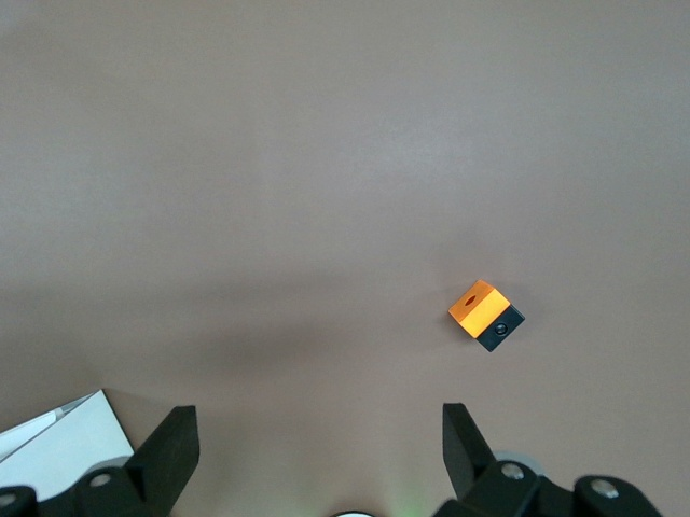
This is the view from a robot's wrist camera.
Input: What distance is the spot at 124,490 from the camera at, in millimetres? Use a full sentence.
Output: The distance from the camera to the spot at 124,490 is 100mm.
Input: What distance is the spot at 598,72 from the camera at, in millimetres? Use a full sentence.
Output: The distance from the camera to the spot at 598,72 is 613mm.
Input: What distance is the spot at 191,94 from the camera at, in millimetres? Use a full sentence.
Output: The distance from the camera to the spot at 191,94 is 625mm.
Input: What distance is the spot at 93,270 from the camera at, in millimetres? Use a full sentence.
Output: The distance from the camera to the spot at 93,270 is 665mm.
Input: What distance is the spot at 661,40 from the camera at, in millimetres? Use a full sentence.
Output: The distance from the camera to the spot at 661,40 is 605mm.
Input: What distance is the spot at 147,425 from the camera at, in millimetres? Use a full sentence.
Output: The distance from the camera to the spot at 147,425 is 699mm.
